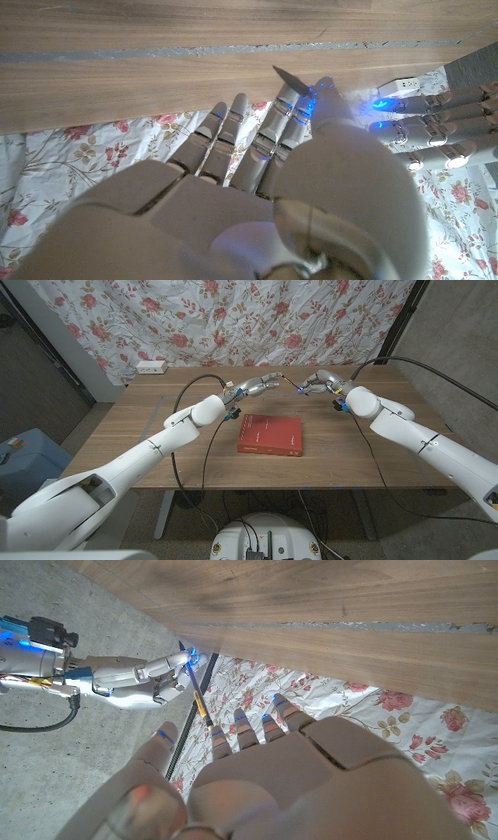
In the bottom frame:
Check the photo: how much farther is the spot at pixel <180, 754> than the spot at pixel <150, 665>, in inches? Round it.

27 inches

Am I right that the spot at pixel <238, 694> is closer to the camera than the spot at pixel <185, 578>, or not? True or false?

false

How far into the scene is the spot at pixel <358, 610>, counting from the camera, in inches? Round it.

9 inches

What's the camera's distance to the spot at pixel <114, 708>, in inches? Round it.

30 inches

Where along the depth axis is the spot at pixel <201, 763>, counting from the camera, in inches? Round it.

32 inches

Give me the direct distance from the spot at pixel <201, 763> to the spot at pixel <180, 754>. I need it in inches. Round it.

8 inches

how far is the spot at pixel <358, 610> from the spot at pixel <150, 665> in real life
I need it in inches. Round it.

12 inches

